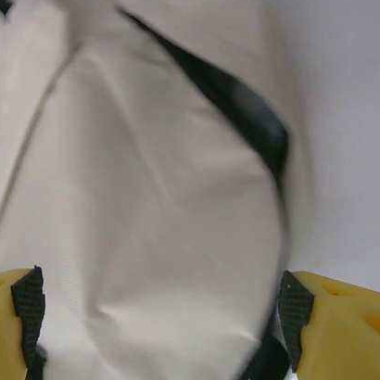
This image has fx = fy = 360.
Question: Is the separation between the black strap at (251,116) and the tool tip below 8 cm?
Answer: No

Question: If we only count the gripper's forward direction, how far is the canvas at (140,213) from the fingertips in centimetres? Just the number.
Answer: 8.9

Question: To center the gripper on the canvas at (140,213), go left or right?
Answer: left

